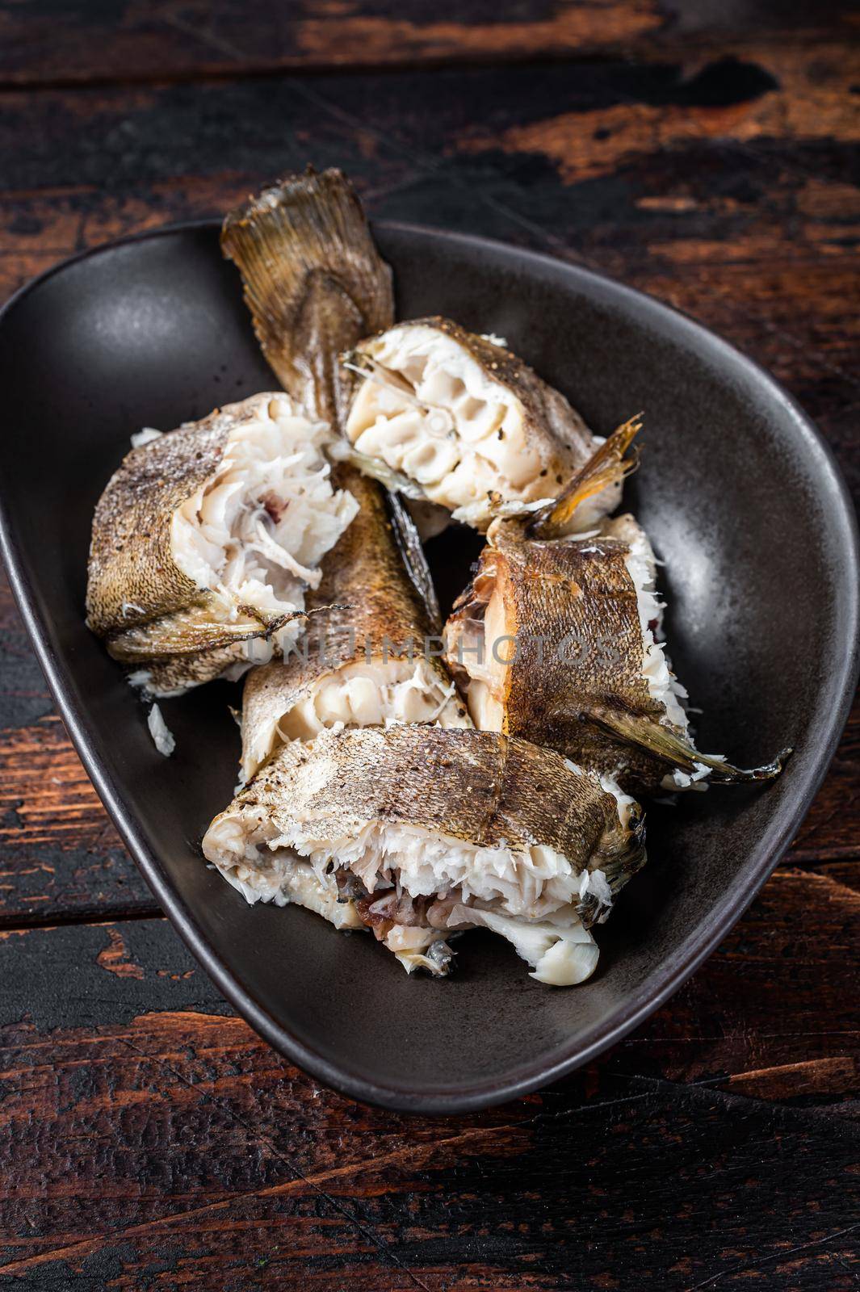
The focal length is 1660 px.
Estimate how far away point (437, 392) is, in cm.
38.7
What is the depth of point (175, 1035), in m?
0.353
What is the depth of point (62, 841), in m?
0.379
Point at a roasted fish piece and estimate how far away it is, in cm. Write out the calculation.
Location: (377, 548)
Edge pixels: (299, 176), (362, 723)
Size in the image = sqrt((362 - 299)^2 + (723 - 176)^2) = 551 px
Physical size: about 12.9 cm
Depth = focal length * physical size / size in the image = 1660 * 12.9 / 551 = 38.9 cm
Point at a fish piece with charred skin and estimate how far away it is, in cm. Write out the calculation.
Location: (439, 837)
Edge pixels: (230, 807), (637, 869)
Size in the image = sqrt((637 - 230)^2 + (869 - 807)^2) = 412 px
Physical size: about 8.1 cm
Depth = focal length * physical size / size in the image = 1660 * 8.1 / 412 = 32.6 cm
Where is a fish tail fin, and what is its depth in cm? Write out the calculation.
Location: (308, 283)
Edge pixels: (293, 174), (332, 423)
Size in the image = sqrt((332 - 293)^2 + (423 - 174)^2) = 252 px
Physical size: about 6.2 cm
Depth = focal length * physical size / size in the image = 1660 * 6.2 / 252 = 40.8 cm
